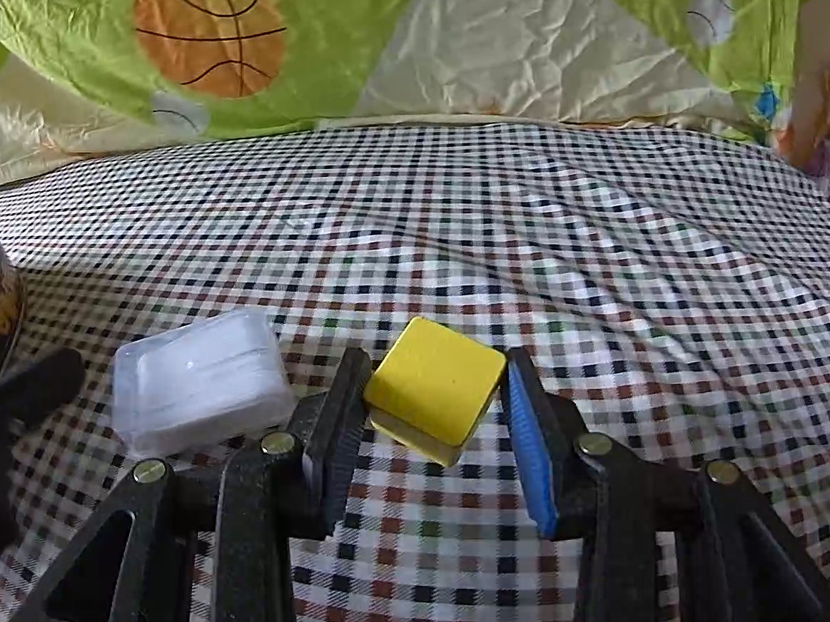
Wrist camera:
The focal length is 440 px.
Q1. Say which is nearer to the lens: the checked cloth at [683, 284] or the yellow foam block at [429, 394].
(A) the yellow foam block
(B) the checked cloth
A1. (A)

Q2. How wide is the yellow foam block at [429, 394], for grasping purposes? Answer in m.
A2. 0.028 m

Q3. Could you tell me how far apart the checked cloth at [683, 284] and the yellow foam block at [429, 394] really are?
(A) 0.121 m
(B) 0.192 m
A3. (B)

